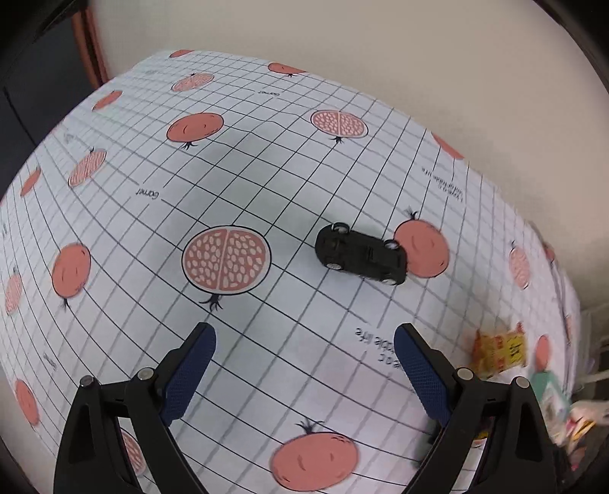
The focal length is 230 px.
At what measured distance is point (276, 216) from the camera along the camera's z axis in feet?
0.663

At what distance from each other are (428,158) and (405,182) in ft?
0.240

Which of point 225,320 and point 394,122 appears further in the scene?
point 394,122

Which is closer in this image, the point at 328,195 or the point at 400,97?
the point at 328,195

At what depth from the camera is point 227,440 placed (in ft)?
0.440

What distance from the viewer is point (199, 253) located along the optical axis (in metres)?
0.182

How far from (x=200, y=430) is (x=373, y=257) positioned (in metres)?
0.193

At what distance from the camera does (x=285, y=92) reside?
27.4cm

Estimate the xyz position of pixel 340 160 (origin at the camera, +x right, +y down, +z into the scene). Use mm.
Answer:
(41, -110, 235)

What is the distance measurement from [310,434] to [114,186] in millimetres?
315

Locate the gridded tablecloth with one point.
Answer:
[266, 182]

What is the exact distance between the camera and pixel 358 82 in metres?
0.296

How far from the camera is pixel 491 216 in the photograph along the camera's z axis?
24.9 centimetres

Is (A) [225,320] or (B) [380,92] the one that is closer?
(A) [225,320]

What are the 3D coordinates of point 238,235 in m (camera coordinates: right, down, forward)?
(-0.054, -0.022, 0.192)

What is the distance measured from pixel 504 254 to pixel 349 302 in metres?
0.243

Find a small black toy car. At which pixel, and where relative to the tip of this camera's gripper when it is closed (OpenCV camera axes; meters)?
[361, 254], offset (0.043, -0.040, 0.039)

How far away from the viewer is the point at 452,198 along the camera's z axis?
0.798 feet

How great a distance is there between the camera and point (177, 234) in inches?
7.28
